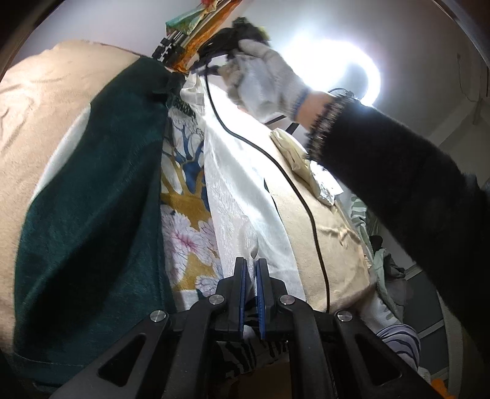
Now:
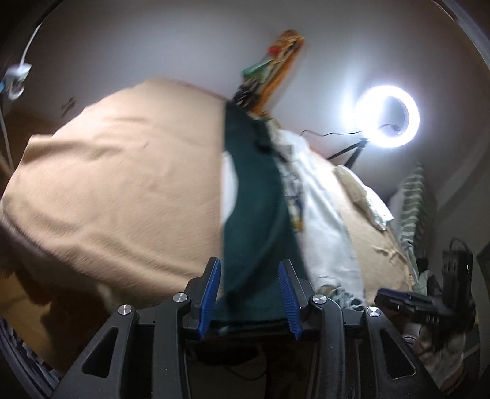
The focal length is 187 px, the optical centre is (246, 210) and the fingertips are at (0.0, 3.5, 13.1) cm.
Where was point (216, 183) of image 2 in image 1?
[52, 145]
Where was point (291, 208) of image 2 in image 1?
[173, 176]
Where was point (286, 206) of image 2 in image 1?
[157, 167]
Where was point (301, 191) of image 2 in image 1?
[203, 152]
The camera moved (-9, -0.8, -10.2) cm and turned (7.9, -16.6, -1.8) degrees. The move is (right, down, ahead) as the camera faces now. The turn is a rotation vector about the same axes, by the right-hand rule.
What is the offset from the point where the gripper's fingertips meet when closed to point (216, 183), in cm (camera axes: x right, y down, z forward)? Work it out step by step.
Match in image 1: (52, 145)
Lens distortion: too large to triangulate
Depth by eye ≈ 23.6 cm
Right of the camera = (x − centre x) × depth / focal length = (216 − 246) × 23.6 / 187 = -3.8 cm
Down from the camera = (y − centre y) × depth / focal length = (183 − 210) × 23.6 / 187 = -3.4 cm
From the fingertips = (right, down, depth) − fingertips = (-3.8, -3.4, 23.6) − (0.0, 3.5, 13.1) = (-3.8, -6.9, 10.5) cm
Between the fingers? no
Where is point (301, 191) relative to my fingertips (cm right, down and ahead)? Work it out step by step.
Match in image 1: (203, 152)
Lens distortion: too large to triangulate
Depth by eye ≈ 34.5 cm
Right of the camera ≈ 10.6 cm
Down from the camera ≈ -3.5 cm
From the fingertips = (right, down, depth) − fingertips = (10.6, -3.5, 34.5) − (0.0, 3.5, 13.1) = (10.6, -7.0, 21.4) cm
Between the fingers? no
